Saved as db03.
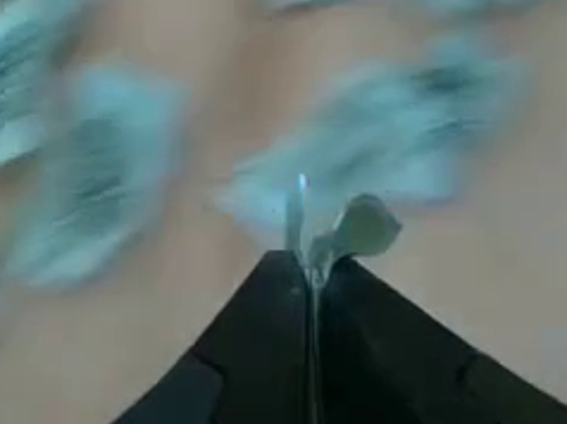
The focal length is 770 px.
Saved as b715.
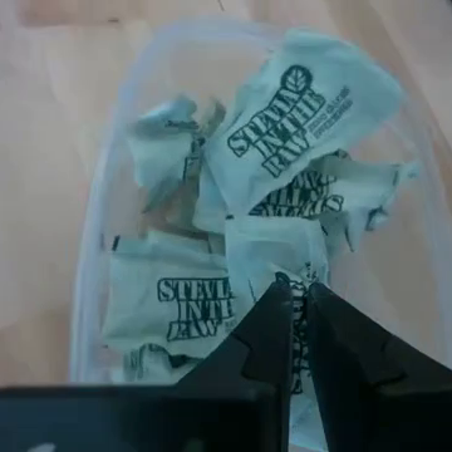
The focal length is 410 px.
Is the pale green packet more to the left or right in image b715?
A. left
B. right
B.
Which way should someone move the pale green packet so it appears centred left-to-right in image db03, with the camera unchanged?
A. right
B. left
A.
